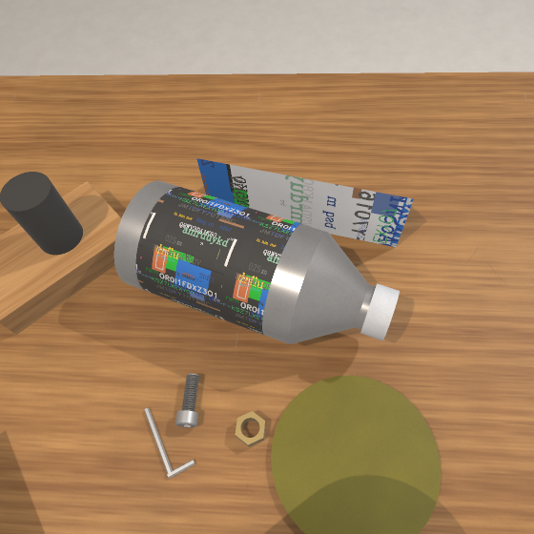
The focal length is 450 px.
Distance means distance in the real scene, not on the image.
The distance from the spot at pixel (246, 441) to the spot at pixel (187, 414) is 3.7 cm.
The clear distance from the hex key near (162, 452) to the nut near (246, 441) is 2.7 cm.
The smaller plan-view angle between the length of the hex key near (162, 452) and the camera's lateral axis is 63°.
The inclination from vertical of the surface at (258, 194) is 0°.
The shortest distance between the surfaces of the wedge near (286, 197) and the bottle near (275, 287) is 1.9 cm.
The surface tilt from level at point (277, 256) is 9°.
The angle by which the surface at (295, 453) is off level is 0°.
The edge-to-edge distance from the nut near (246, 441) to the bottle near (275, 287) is 4.3 cm.
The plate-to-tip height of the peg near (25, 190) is 4.8 cm.
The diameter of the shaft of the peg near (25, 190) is 3.0 cm.
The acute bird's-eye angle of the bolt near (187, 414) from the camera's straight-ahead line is 8°.
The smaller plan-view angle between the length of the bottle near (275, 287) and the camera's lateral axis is 23°.
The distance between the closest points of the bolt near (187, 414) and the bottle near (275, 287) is 3.6 cm.
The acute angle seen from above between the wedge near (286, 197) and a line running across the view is 16°.
